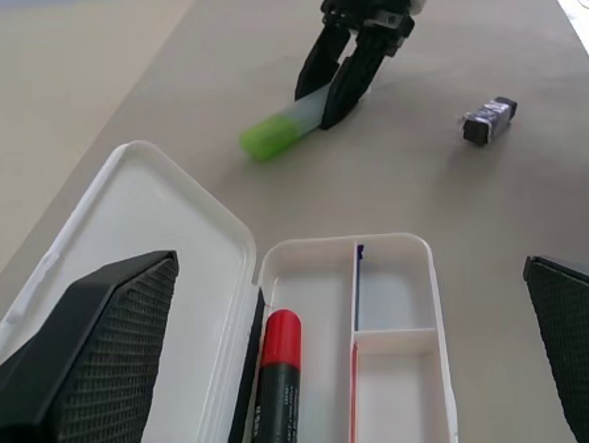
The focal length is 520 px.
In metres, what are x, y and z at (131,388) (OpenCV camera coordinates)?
(-0.024, 0.025, 0.078)

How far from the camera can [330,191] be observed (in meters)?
0.333

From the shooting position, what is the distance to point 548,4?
1.622ft

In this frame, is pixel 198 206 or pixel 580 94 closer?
pixel 198 206

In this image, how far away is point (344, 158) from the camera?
1.171 ft

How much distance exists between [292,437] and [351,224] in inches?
5.21

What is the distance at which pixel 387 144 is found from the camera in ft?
1.181

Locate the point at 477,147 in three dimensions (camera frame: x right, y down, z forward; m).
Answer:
(0.122, -0.049, 0.342)

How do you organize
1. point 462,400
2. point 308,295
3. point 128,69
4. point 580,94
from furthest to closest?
point 128,69 > point 580,94 > point 308,295 > point 462,400

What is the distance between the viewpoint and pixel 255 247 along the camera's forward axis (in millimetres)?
279

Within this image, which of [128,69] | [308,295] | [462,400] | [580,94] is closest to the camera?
[462,400]

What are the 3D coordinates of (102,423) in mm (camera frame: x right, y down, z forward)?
(-25, 26, 68)

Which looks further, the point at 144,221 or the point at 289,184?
the point at 289,184

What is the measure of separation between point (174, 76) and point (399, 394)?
1.281ft

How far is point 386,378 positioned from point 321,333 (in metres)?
0.040

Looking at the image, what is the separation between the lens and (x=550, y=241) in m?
0.268

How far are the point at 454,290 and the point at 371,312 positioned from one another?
4.3 cm

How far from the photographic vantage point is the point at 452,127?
1.199 feet

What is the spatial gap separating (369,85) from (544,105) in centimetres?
12.8

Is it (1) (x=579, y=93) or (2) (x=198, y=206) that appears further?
(1) (x=579, y=93)

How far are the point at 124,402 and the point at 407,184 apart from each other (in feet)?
0.889

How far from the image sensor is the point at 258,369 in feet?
0.796

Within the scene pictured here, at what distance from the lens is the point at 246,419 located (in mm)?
228
